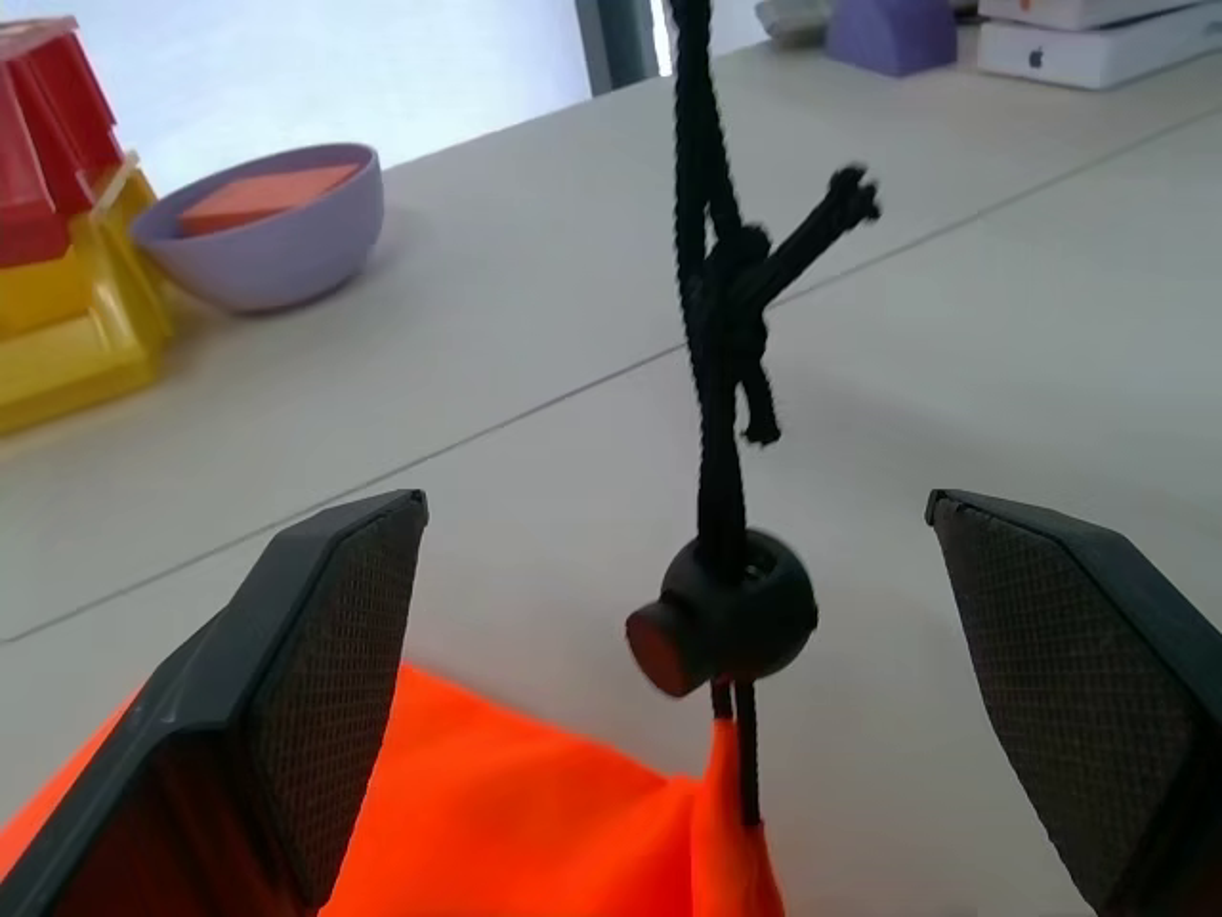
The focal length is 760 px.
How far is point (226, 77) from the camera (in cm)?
78.3
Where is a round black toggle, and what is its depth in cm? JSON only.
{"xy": [711, 629], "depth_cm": 10.2}
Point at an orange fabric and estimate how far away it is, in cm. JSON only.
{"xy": [499, 812], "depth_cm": 15.1}
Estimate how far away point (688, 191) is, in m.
0.10
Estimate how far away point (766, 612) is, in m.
0.10
